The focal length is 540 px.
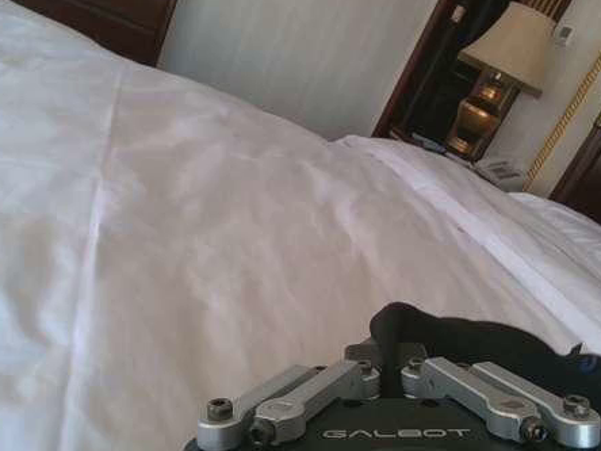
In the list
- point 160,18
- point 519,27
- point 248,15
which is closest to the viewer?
point 519,27

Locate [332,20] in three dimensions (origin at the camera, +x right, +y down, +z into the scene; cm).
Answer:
(20.6, -129.7, 338.8)

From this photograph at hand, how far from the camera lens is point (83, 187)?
2.035 feet

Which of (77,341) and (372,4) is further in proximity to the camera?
(372,4)

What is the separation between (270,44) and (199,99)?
7.621 feet

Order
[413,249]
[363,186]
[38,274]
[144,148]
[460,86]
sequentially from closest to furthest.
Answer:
[38,274]
[144,148]
[413,249]
[363,186]
[460,86]

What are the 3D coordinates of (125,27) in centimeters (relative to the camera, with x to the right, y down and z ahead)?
(-83.9, -95.3, 266.2)

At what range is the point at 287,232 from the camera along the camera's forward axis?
0.772 metres

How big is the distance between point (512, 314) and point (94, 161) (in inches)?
26.39

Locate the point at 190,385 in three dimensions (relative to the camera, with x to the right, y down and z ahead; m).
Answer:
(-0.083, 0.122, 0.413)

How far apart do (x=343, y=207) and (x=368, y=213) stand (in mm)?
55

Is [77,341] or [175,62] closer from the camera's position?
[77,341]

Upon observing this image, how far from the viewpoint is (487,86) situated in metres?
2.463

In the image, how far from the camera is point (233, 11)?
3215 millimetres

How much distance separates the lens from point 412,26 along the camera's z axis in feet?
11.618

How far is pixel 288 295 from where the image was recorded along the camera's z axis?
0.611 m

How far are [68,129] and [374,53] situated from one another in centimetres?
310.2

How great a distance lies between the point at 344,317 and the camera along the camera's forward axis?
2.034ft

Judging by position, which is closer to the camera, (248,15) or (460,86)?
(248,15)

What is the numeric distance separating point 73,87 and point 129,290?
1.814 ft

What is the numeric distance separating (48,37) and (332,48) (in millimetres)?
2586

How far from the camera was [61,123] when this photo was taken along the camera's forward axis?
753 millimetres

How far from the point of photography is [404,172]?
149.7 cm
